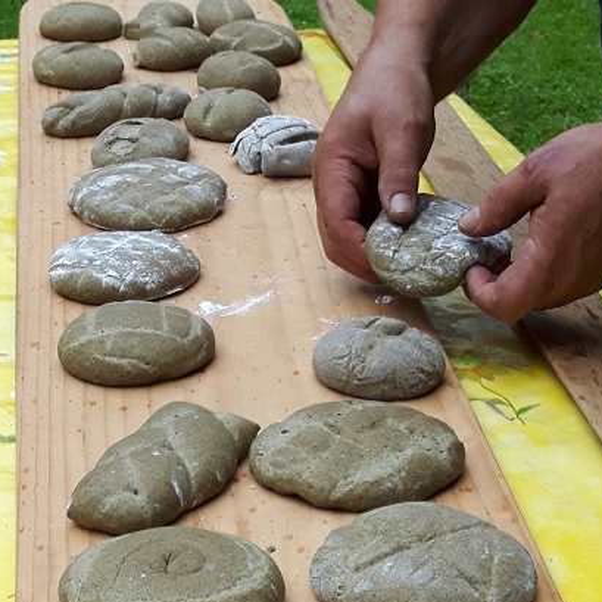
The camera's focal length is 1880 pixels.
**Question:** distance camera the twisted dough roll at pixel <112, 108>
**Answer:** 4.6 feet

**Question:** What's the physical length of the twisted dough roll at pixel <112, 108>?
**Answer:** 0.4 feet

